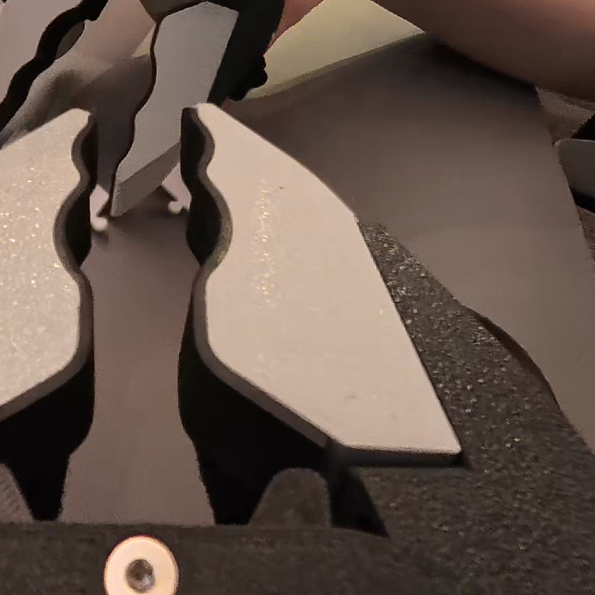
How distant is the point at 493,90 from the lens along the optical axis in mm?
386

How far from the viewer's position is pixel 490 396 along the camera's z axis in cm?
8.1

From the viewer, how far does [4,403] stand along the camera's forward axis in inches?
2.58

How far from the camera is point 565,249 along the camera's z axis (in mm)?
334

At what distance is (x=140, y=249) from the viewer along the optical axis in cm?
23.4

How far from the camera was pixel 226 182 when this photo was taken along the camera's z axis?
101 millimetres

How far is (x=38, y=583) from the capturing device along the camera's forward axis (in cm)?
5.2

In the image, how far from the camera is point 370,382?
7.9 cm
